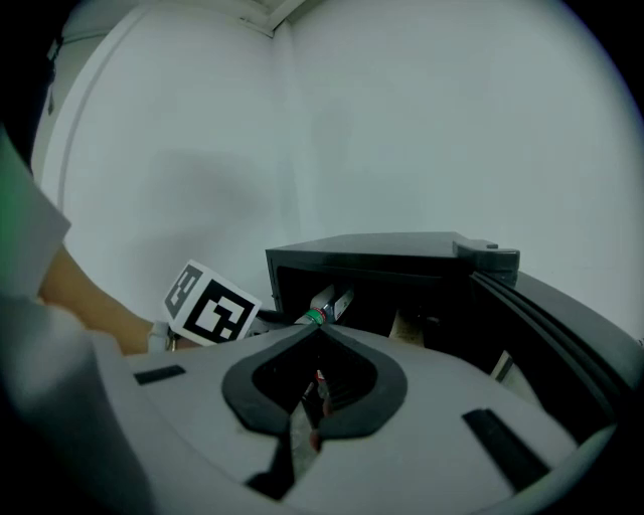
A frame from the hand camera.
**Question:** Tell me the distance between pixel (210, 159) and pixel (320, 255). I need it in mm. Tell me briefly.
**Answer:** Approximately 634 mm.

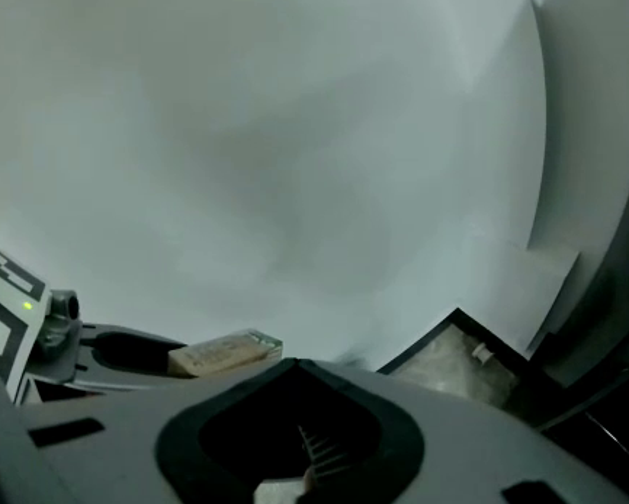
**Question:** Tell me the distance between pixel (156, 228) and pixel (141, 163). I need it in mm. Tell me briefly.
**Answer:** Approximately 76 mm.

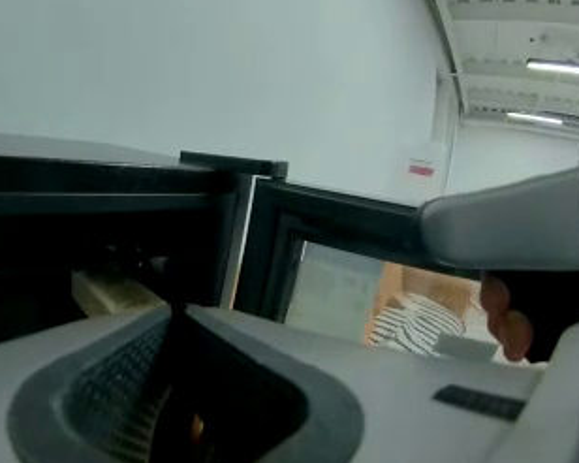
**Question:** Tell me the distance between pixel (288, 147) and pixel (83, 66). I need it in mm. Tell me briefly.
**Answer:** Approximately 681 mm.

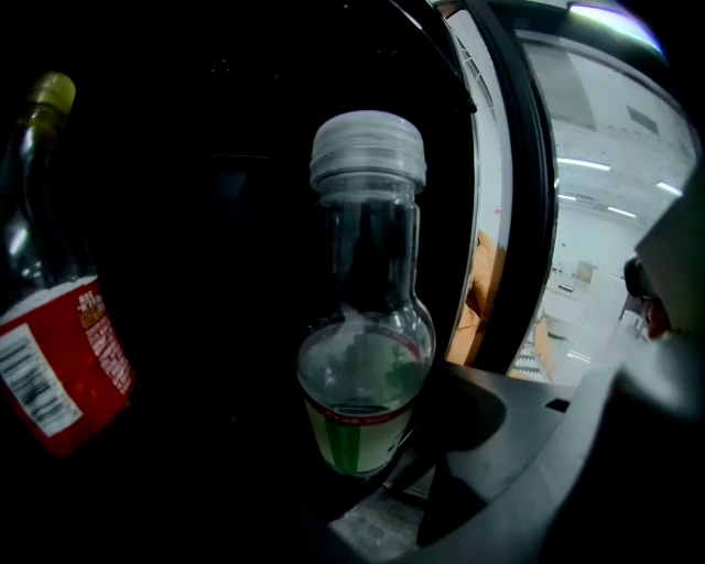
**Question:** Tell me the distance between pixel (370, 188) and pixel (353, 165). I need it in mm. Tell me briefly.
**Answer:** Approximately 10 mm.

